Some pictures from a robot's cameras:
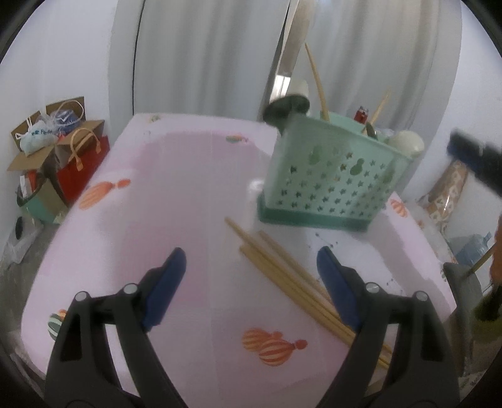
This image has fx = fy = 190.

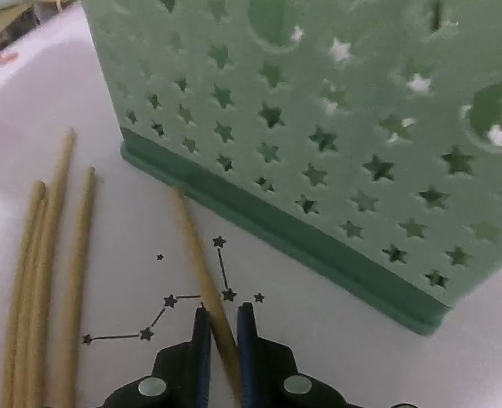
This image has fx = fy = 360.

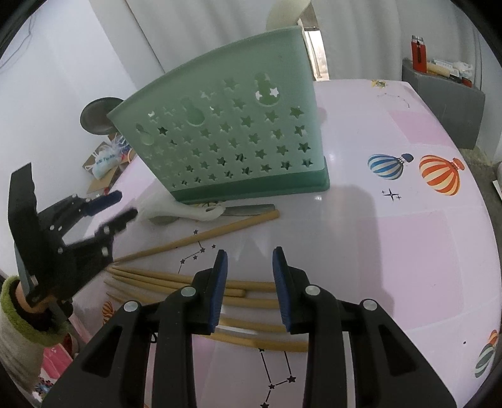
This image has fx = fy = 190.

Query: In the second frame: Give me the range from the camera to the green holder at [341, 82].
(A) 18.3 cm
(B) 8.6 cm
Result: (B) 8.6 cm
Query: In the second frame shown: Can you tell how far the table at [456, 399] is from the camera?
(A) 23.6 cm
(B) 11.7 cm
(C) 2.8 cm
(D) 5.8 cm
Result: (B) 11.7 cm
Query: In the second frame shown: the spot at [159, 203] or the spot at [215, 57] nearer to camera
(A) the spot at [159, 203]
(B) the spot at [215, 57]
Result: (B) the spot at [215, 57]
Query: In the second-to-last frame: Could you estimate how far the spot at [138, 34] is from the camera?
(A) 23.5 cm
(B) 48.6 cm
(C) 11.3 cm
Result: (C) 11.3 cm
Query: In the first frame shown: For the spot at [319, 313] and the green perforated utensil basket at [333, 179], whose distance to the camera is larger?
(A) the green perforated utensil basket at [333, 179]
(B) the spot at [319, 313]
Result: (A) the green perforated utensil basket at [333, 179]
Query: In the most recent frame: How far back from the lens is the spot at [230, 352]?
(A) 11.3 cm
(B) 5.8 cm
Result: (A) 11.3 cm
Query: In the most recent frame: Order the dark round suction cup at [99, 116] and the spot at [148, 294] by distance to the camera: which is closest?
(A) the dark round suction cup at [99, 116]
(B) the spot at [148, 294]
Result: (A) the dark round suction cup at [99, 116]
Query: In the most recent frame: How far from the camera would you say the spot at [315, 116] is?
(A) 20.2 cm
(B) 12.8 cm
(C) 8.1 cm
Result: (B) 12.8 cm
